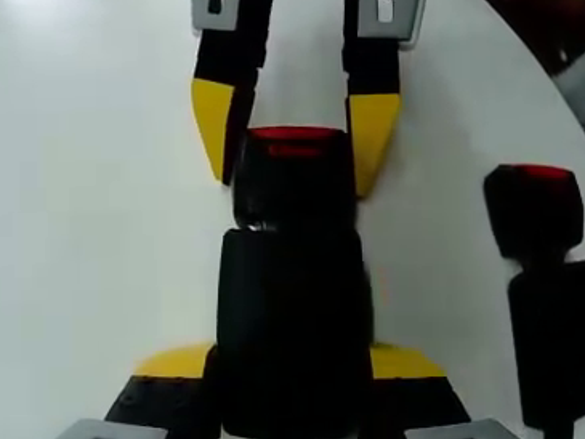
Judging by eye, the spot at pixel (129, 167) is 6.5 inches from the camera.
Relative to the camera, the spot at pixel (66, 106) sits at a depth of 7.4 inches.
Going straight from the spot at pixel (177, 298) to the spot at pixel (66, 106) covers 6.4 inches.
The distance from the camera to the spot at pixel (246, 156) is 5.4 inches.
Of the two, the spot at pixel (69, 69) and the spot at pixel (260, 277), the farther is the spot at pixel (69, 69).
Judging by eye, the spot at pixel (177, 298) is 5.4 inches from the camera.
Along the camera's viewing axis, the spot at pixel (103, 80) is 7.8 inches out.
The Euclidean distance from the spot at pixel (260, 277) to the spot at pixel (103, 80) measures 7.5 inches.
